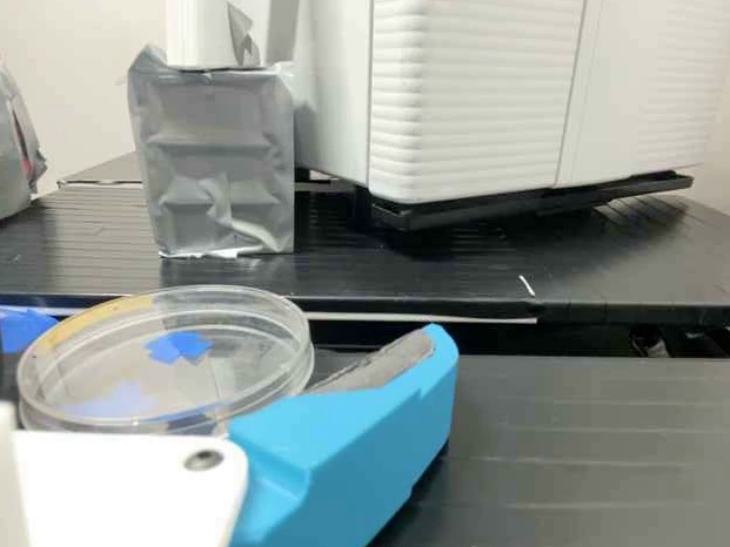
Question: Which is closer: the surface at (678, 301), the surface at (326, 113)?
Options: the surface at (326, 113) | the surface at (678, 301)
Answer: the surface at (678, 301)

Question: Say which is nearer to the lens: the surface at (568, 250) or the surface at (493, 44).
Options: the surface at (568, 250) | the surface at (493, 44)
Answer: the surface at (493, 44)

Question: How far is the surface at (321, 55) from me, looking through this camera?
Options: 2.17 meters | 0.35 meters | 1.18 meters | 0.64 meters
Answer: 0.35 meters

Question: Checking: how far is the surface at (441, 150) from my camera right now?
Options: 0.30 meters | 0.54 meters
Answer: 0.30 meters

Question: Give the depth of the surface at (386, 182) relative to the camera.
Options: 0.19 meters | 0.31 meters
Answer: 0.31 meters

Question: If you stretched a string from the surface at (568, 250) straight to the surface at (678, 301), how long would it be?
Options: 0.14 meters | 0.08 meters
Answer: 0.08 meters

